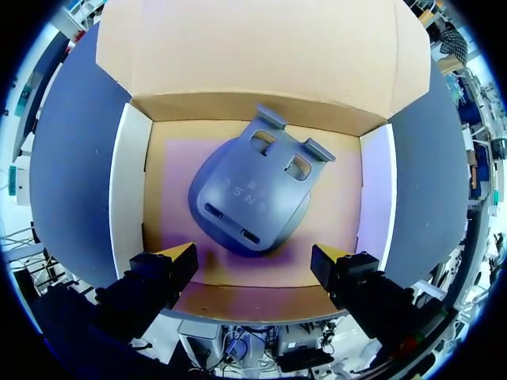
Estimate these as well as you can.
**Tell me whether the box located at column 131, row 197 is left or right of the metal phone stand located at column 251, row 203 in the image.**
left

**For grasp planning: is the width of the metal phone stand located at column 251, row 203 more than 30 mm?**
Yes

